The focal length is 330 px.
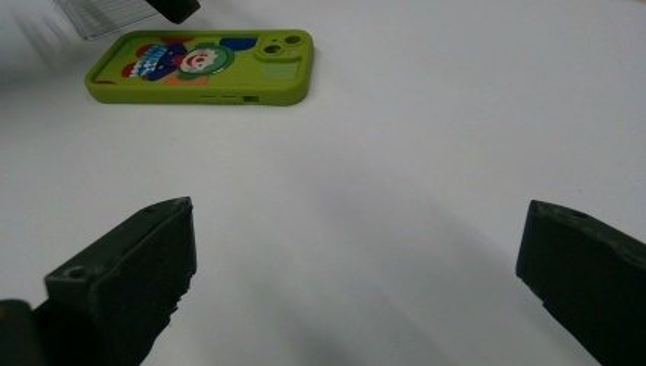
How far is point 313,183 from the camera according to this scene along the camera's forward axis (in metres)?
0.178

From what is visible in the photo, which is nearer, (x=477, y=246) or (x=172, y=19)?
(x=477, y=246)

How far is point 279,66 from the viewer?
22.8 centimetres

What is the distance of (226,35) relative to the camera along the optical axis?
0.839 feet

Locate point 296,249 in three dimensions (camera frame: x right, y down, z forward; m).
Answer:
(-0.012, 0.031, 0.154)

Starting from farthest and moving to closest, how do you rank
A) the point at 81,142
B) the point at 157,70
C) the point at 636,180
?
the point at 157,70 > the point at 81,142 > the point at 636,180

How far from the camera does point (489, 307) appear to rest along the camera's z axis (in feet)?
0.438

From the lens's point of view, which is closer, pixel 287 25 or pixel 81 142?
pixel 81 142

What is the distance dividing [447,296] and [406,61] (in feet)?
0.569

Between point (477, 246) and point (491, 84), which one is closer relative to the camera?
point (477, 246)

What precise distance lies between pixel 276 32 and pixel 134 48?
0.109 metres

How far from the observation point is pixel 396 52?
0.826 feet

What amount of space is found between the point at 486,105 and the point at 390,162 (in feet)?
0.264

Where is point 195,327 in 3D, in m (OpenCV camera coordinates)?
(-0.052, 0.059, 0.134)

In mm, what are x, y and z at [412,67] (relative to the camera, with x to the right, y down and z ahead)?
(64, -83, 239)

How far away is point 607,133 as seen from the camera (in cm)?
19.0

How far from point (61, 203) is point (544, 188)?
0.254 metres

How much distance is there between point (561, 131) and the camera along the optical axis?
0.193 meters

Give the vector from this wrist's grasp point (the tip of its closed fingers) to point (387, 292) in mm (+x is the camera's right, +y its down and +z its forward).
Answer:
(18, 40, 27)

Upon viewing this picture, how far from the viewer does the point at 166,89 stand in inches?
8.53

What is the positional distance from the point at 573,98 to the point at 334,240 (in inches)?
7.22

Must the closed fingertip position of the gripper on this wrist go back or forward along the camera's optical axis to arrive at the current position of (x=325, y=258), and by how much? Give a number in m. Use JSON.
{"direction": "forward", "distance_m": 0.038}

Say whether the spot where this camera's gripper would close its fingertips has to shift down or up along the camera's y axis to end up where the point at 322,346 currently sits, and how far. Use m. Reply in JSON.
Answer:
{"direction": "down", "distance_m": 0.057}

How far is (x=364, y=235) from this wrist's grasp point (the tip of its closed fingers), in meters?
0.049

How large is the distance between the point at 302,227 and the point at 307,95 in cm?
10.3

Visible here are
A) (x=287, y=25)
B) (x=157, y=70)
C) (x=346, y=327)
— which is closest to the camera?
(x=346, y=327)

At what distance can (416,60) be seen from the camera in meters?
0.245
